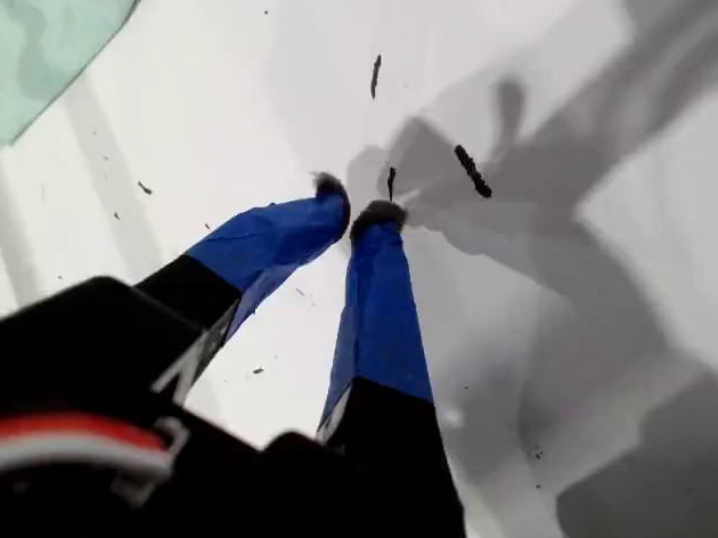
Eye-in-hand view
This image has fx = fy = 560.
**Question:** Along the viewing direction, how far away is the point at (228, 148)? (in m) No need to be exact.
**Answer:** 0.23 metres

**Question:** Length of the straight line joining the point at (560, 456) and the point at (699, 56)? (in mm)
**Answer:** 114 millimetres

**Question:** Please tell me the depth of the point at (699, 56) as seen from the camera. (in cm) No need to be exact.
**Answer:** 12 centimetres

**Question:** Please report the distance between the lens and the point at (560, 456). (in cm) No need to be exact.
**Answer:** 17 centimetres

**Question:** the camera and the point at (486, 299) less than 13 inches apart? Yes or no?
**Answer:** yes

